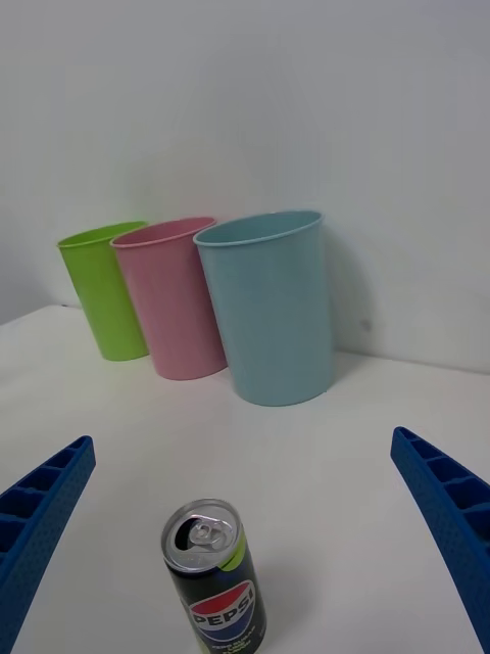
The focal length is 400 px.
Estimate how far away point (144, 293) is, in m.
0.577
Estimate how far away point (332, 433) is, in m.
0.461
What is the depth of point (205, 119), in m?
0.579
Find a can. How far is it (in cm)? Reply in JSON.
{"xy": [212, 577], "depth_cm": 23.2}
